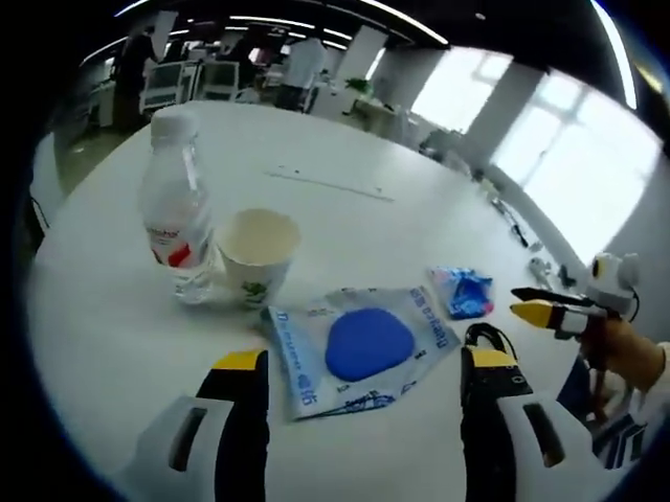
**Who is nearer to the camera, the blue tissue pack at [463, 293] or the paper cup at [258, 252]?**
paper cup

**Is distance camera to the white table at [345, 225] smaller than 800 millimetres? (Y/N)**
Y.

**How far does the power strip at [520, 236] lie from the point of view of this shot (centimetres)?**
89.0

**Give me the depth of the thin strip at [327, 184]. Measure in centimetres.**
43.1

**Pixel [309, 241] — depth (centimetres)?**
30.5

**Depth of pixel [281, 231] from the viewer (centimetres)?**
19.3

